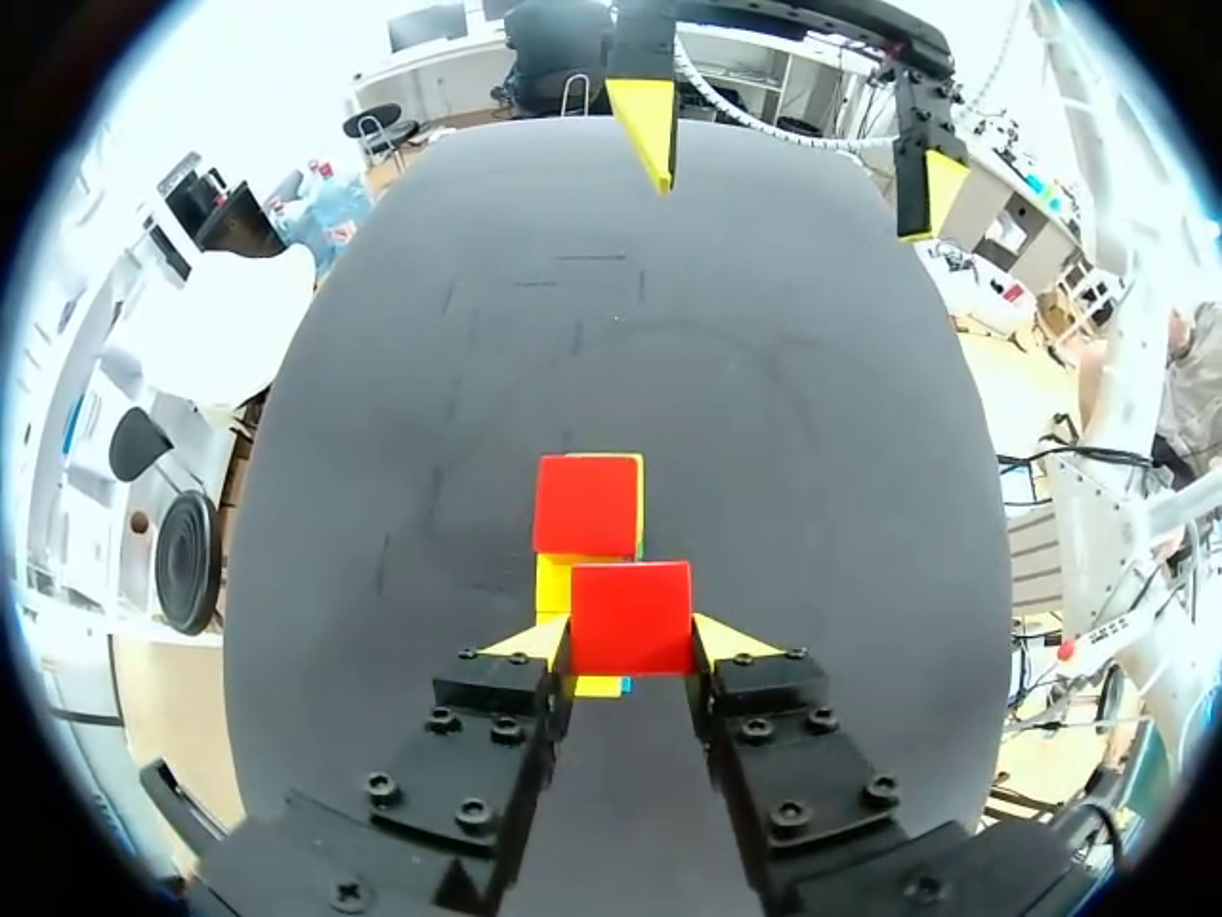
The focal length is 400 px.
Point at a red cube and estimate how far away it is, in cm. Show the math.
Location: (631, 621)
Endpoints: (571, 618), (692, 618)
Span in pixels = 692 - 571 = 121 px
Real span ≈ 3.1 cm
Distance from the camera = focal length * real span / span in pixels = 400 * 3.1 / 121 = 10.2 cm
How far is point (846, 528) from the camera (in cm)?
24.0
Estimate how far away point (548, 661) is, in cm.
8.1
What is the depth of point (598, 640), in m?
0.10
